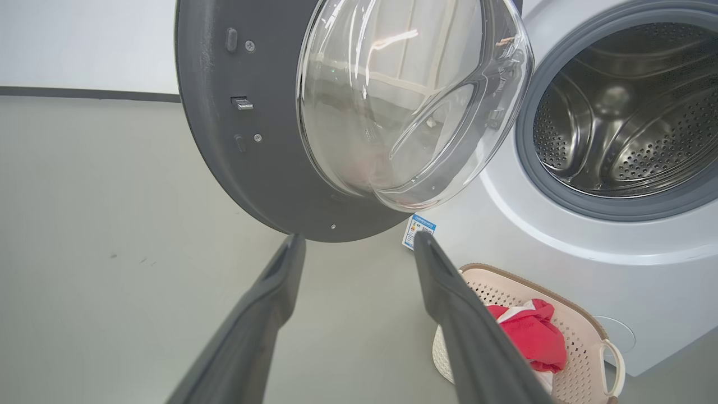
Query: Please verify whether the lens is less than 80 cm from the cream basket seen at (584, 348). (Y/N)
Result: Y
Query: Camera distance of the spot at pixel (471, 215), in centimetres? A rough figure will do. Leave out the unit.
Result: 63
Query: Compute the depth of the washing machine seen at (589, 258) in camera coordinates. (in centimetres) A rough figure will do. Leave out the unit.
Result: 50
Query: What is the distance between the camera and the spot at pixel (312, 177), in centimetres? A rough figure will do. Leave out the unit.
Result: 33
Query: Distance from camera: which is greater, the spot at pixel (127, 290) or the spot at pixel (207, 58)?
Result: spot at pixel (127, 290)
